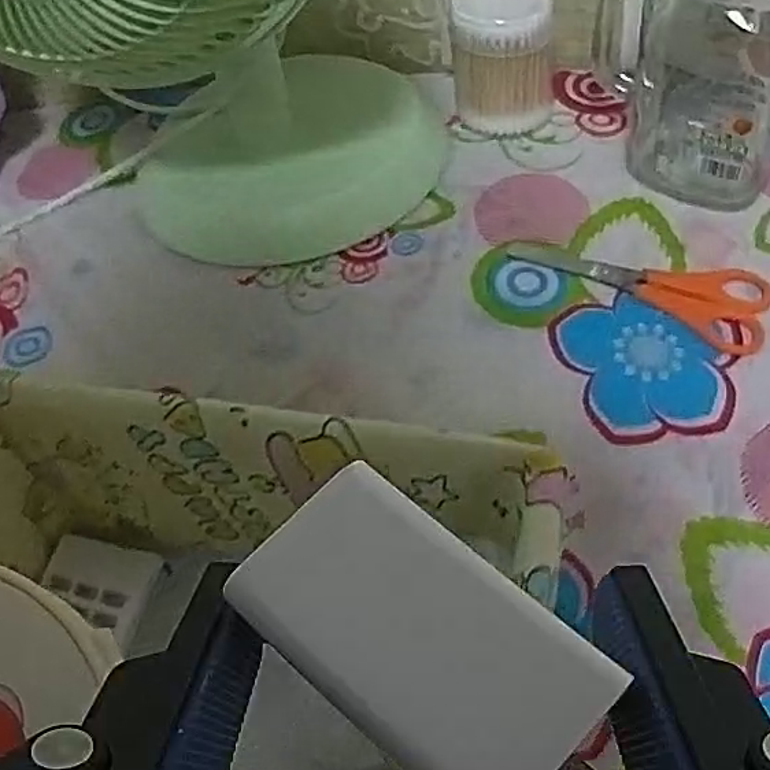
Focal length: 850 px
> Quick one: is the grey rectangular box under 4 cm wide?
yes
> Tell me how far into the scene the grey rectangular box sits, measured from the camera. (Unit: centimeters) Roughly is fine.
approx. 9 cm
